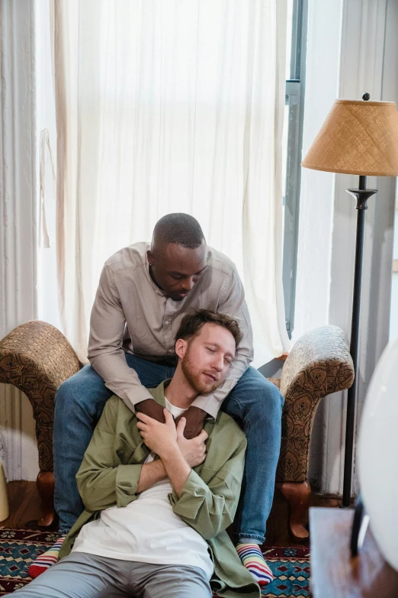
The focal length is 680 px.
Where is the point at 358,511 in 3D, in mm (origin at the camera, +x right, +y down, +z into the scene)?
(239, 318, 1016)

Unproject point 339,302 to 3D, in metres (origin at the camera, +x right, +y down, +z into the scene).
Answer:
(0.59, 0.01, 2.85)

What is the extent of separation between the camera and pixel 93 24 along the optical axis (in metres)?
2.75

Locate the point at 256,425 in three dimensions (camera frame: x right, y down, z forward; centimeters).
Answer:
(19, 43, 229)

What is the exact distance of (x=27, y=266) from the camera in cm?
288

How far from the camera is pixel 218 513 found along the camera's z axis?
1868mm

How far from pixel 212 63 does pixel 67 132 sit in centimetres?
66

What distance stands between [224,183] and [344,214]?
512mm

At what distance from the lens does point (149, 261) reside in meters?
2.28

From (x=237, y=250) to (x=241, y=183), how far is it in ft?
0.93

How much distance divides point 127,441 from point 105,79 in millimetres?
1547

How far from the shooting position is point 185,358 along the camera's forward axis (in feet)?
6.84

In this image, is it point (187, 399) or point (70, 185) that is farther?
point (70, 185)

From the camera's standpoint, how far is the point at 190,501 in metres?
1.83

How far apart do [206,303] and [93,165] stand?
84cm

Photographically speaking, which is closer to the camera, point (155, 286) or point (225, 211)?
point (155, 286)

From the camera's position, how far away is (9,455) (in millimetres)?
3021

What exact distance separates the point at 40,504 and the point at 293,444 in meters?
1.08

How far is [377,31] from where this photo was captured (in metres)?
2.65

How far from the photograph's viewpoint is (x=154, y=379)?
2512mm
